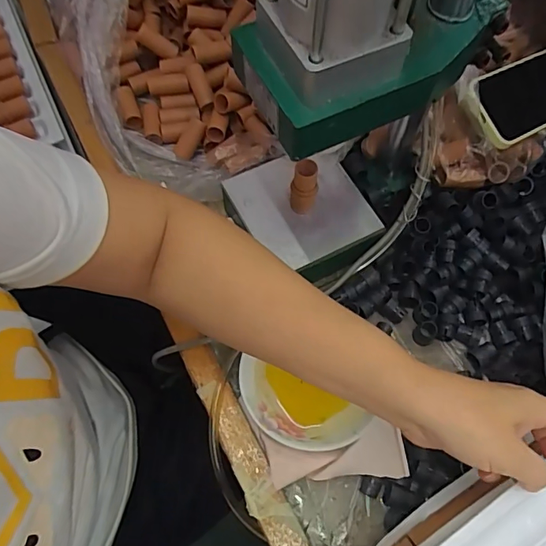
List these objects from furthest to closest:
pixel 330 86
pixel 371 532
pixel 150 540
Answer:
pixel 150 540 → pixel 371 532 → pixel 330 86

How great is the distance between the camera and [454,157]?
471 millimetres

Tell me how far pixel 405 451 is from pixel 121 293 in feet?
0.891

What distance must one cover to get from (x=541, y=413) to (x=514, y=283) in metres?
0.213

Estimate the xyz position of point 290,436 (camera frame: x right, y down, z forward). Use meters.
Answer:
(0.016, 0.144, 0.404)

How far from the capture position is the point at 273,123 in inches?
12.56

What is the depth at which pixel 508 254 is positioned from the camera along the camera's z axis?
45.9 centimetres

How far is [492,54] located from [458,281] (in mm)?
207

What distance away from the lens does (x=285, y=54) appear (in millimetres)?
290

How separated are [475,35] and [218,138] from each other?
0.288 meters

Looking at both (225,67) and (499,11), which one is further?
(225,67)

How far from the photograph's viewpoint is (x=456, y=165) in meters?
0.472

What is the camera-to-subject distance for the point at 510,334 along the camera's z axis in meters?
0.451

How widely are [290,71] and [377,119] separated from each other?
70 mm

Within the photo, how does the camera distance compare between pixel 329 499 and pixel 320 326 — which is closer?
pixel 320 326

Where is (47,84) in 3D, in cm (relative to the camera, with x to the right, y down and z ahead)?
(-26.3, -21.9, 58.1)

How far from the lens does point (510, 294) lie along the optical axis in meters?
0.473

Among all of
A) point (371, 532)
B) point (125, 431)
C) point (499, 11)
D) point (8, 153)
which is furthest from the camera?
point (125, 431)

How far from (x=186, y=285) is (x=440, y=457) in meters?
0.269

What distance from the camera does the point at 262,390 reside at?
0.428 m

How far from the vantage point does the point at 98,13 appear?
542 millimetres

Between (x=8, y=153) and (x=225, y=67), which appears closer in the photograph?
(x=8, y=153)

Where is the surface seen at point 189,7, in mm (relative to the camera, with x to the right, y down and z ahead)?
(-95, -305, 566)
